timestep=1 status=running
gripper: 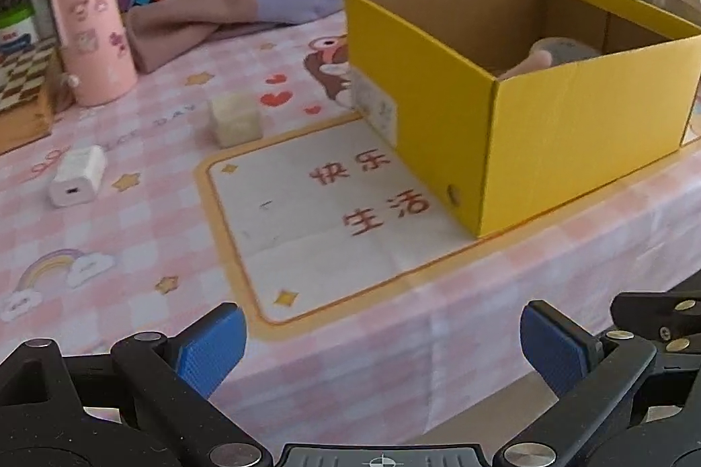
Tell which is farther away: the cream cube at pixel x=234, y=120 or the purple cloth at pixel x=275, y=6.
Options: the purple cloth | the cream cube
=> the purple cloth
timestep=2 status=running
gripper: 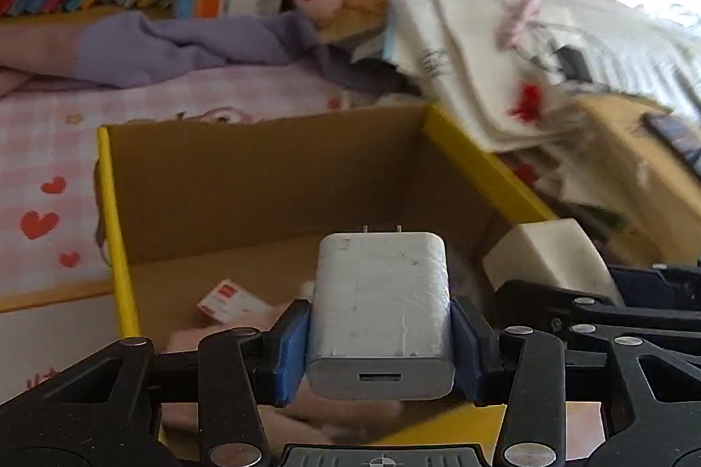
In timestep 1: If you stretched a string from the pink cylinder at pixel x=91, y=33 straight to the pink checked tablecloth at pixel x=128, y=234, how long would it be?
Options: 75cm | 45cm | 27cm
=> 27cm
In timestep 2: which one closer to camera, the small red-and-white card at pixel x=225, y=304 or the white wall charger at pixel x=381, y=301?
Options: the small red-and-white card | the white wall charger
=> the white wall charger
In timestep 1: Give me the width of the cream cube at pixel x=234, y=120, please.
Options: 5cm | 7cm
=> 5cm
